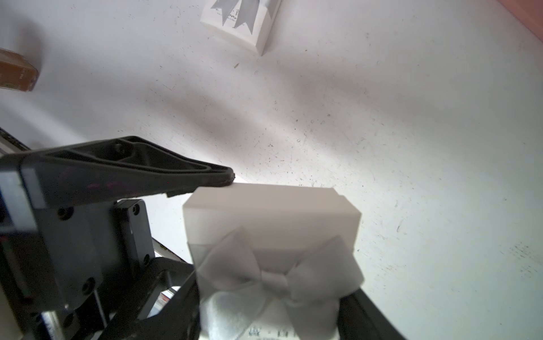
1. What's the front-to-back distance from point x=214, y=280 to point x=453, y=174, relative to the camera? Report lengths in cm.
About 16 cm.
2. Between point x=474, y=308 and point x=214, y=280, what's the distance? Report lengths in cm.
About 37 cm.
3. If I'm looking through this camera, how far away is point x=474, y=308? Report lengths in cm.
About 25 cm.
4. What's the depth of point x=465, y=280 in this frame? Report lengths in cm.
About 25 cm.
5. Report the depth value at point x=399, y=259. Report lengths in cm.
About 26 cm.
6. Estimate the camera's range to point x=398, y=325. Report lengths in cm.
About 27 cm.
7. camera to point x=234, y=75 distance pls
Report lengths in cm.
About 26 cm.
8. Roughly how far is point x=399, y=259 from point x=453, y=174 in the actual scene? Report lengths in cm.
About 12 cm.
